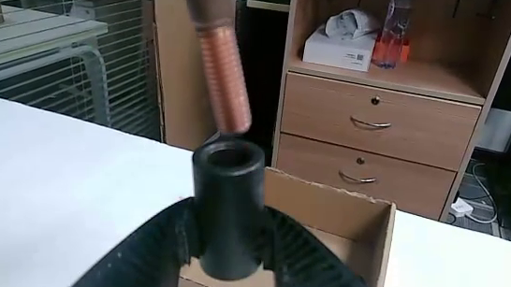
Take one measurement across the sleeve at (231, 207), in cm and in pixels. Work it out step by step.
Actual size ≈ 2.0 cm
Edge pixels: (197, 207), (263, 207)
Apparent size = 263 - 197 = 66 px
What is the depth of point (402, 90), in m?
1.091
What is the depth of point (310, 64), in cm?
121.0
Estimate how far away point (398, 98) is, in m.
1.100
